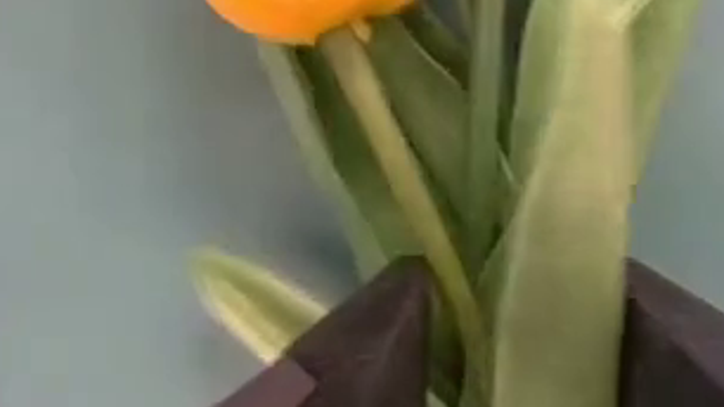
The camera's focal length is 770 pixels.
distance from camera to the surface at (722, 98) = 0.108 metres
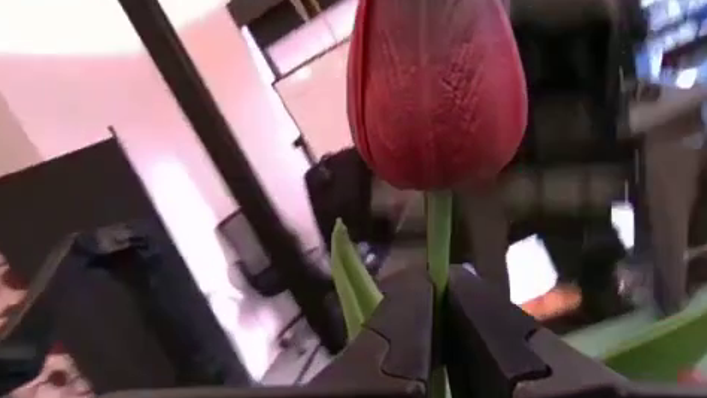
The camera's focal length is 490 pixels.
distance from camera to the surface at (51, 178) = 2.444 metres
